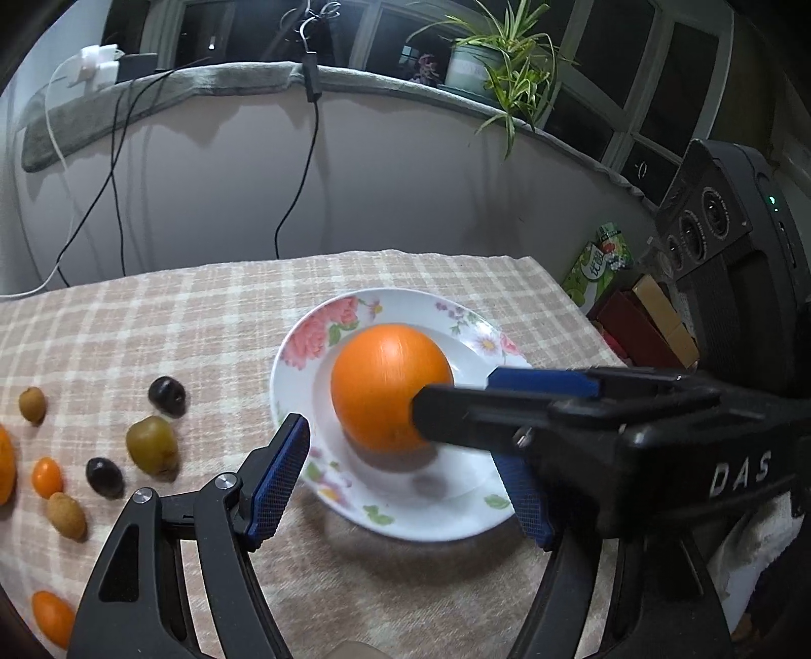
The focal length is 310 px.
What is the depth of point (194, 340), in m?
0.20
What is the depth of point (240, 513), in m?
0.06
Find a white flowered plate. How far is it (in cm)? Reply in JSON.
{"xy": [456, 522], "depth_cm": 13.3}
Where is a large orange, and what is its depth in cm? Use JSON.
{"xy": [391, 386], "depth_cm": 13.3}
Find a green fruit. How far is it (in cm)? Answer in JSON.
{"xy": [152, 444], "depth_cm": 11.8}
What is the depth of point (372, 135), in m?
0.36
